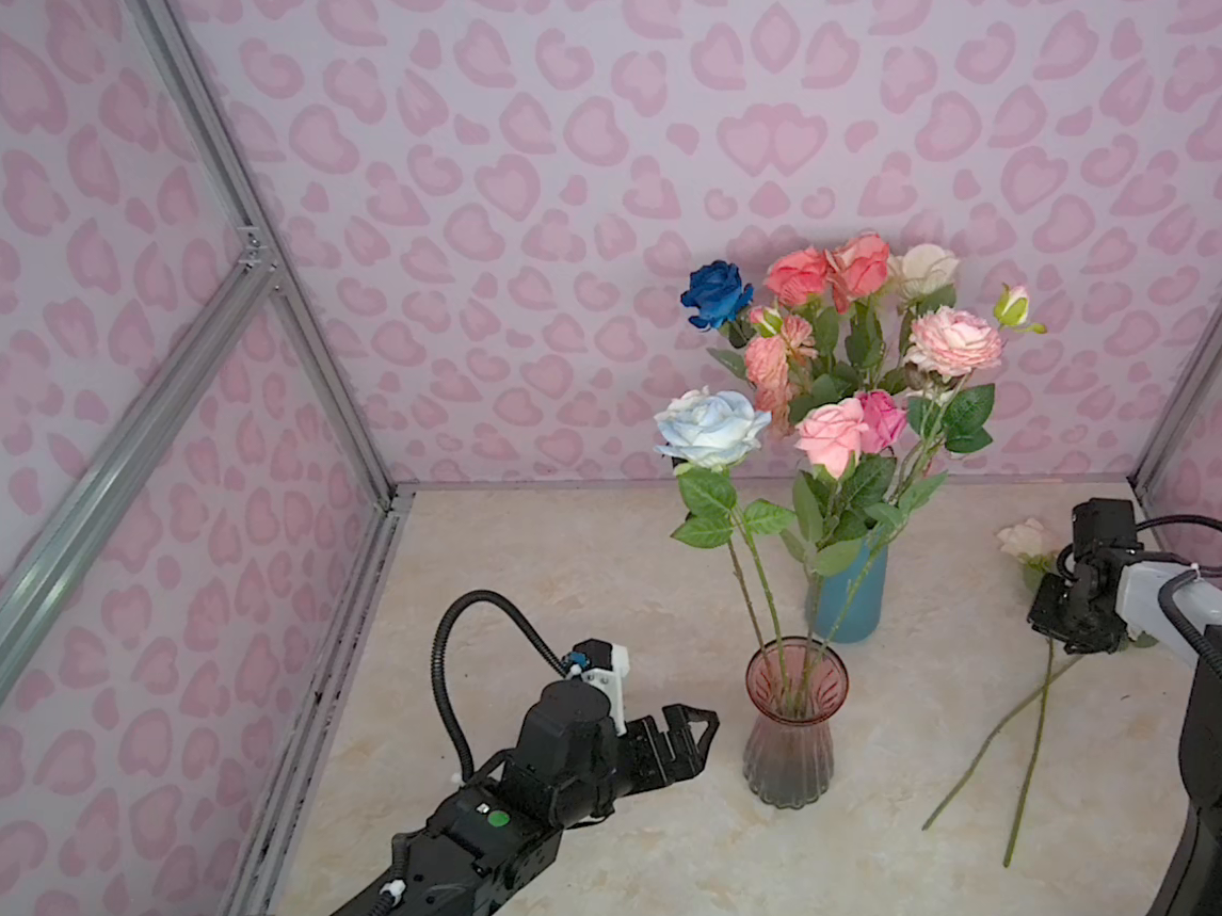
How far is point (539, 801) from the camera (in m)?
0.618
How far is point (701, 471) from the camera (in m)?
0.647
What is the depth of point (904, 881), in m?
0.856
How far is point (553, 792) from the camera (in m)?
0.611
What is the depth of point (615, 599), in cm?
110.0
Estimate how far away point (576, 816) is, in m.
0.661
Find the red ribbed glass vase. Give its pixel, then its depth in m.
(794, 686), 0.823 m
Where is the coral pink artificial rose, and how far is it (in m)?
(796, 276), 0.814 m
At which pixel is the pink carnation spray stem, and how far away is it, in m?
(771, 357), 0.763 m
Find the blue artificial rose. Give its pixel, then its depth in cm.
(719, 295), 79.3 cm
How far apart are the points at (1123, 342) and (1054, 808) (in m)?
0.624
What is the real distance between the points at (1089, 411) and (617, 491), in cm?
71.3
